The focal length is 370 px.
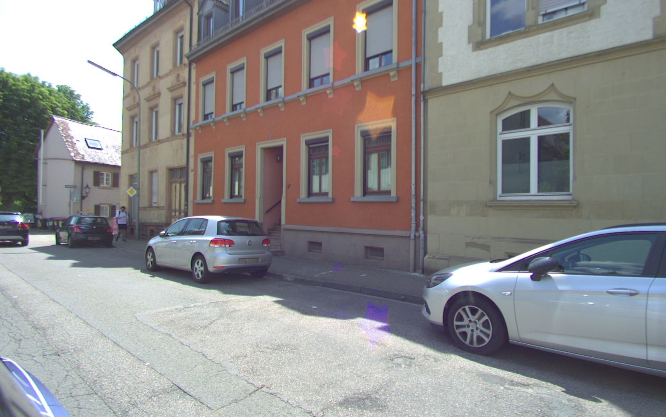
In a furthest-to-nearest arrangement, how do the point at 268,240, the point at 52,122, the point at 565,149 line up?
the point at 52,122, the point at 565,149, the point at 268,240

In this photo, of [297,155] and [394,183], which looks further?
[297,155]

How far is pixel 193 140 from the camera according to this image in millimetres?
16912

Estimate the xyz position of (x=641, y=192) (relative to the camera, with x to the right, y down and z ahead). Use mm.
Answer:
(5085, -260, 6153)

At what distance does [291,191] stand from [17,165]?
33.8 metres

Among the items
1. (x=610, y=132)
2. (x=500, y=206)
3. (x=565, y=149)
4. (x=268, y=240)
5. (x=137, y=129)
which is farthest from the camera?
(x=137, y=129)

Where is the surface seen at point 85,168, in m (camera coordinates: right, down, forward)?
(-20.49, -3.25, 30.96)

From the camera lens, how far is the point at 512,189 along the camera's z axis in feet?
25.5

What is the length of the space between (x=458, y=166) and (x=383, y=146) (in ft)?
7.87

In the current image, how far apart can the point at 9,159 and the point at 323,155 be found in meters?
35.6

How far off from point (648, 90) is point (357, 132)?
20.5ft

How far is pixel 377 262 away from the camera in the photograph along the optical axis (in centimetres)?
984

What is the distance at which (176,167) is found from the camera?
1785 centimetres

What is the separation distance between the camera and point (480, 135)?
7.90 metres

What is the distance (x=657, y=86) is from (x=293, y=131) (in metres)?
9.05

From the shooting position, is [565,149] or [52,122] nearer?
[565,149]

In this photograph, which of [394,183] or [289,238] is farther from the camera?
[289,238]

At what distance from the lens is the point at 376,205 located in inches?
393

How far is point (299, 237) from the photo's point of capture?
11902mm

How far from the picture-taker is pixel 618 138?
6.35 meters

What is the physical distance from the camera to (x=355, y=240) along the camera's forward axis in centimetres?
1039

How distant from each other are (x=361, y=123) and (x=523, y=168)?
14.3ft

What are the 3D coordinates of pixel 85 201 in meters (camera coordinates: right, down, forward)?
(-20.48, -0.52, 30.92)
